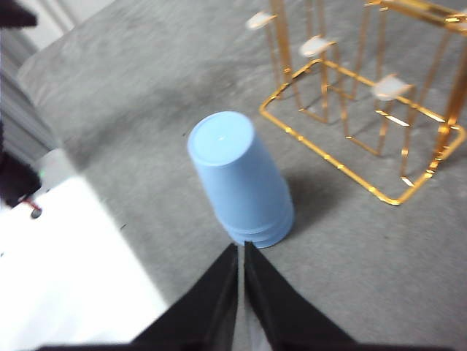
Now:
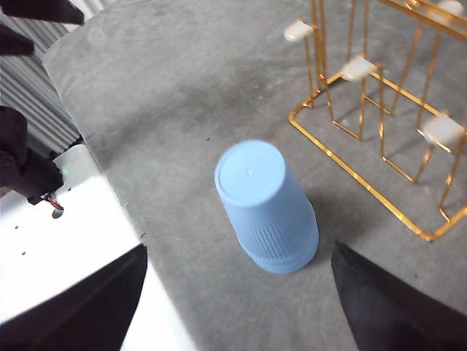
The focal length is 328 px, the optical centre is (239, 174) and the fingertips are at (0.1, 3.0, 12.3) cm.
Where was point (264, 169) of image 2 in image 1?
[234, 134]
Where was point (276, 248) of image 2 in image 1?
[251, 215]
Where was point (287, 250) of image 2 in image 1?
[263, 218]
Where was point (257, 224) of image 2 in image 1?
[231, 187]
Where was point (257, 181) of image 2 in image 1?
[228, 144]
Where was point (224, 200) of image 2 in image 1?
[198, 164]
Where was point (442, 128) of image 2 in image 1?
[390, 86]
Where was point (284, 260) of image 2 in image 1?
[261, 230]
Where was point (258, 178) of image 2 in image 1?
[229, 141]
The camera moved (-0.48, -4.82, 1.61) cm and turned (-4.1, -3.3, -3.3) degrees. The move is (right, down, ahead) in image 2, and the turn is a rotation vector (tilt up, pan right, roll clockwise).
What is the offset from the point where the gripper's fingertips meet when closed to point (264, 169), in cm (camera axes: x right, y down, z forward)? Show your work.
Match in image 1: (234, 134)
Lens distortion: small
Without the rotation = (234, 134) rotated by (4.1, 3.3, 3.3) degrees = (256, 110)
Disparity in y = 110 − 169 = -59 px
Pixels from centre = 110 − 174 = -64 px
Depth = (focal length × move down − pixels from centre × move ahead) ÷ disparity = (328 × (-4.82) − (-64) × 1.61) ÷ (-59) = (-1580.96 − (-103.04)) ÷ (-59) = -1477.92 ÷ (-59) = 25.0 cm
Right of the camera = (x − centre x) × depth ÷ focal length = (264 − 239) × 25.0 ÷ 328 = 1.9 cm
Down from the camera = (y − centre y) × depth ÷ focal length = (169 − 174) × 25.0 ÷ 328 = -0.4 cm
Offset = (right, down, depth) − fingertips = (1.9, -0.4, 25.0) − (0.1, 3.0, 12.3) = (1.8, -3.4, 12.7) cm
Would the fingertips close on that exact spot? no
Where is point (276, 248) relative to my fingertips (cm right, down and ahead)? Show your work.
Match in image 1: (251, 215)
Lens distortion: small
Without the rotation = (251, 215) rotated by (4.1, 3.3, 3.3) degrees = (268, 193)
Disparity in y = 193 − 248 = -55 px
Pixels from centre = 193 − 174 = 19 px
Depth = (focal length × move down − pixels from centre × move ahead) ÷ disparity = (328 × (-4.82) − 19 × 1.61) ÷ (-55) = (-1580.96 − 30.59) ÷ (-55) = -1611.55 ÷ (-55) = 29.3 cm
Right of the camera = (x − centre x) × depth ÷ focal length = (276 − 239) × 29.3 ÷ 328 = 3.3 cm
Down from the camera = (y − centre y) × depth ÷ focal length = (248 − 174) × 29.3 ÷ 328 = 6.6 cm
Offset = (right, down, depth) − fingertips = (3.3, 6.6, 29.3) − (0.1, 3.0, 12.3) = (3.2, 3.6, 17.0) cm
Would the fingertips close on that exact spot? no
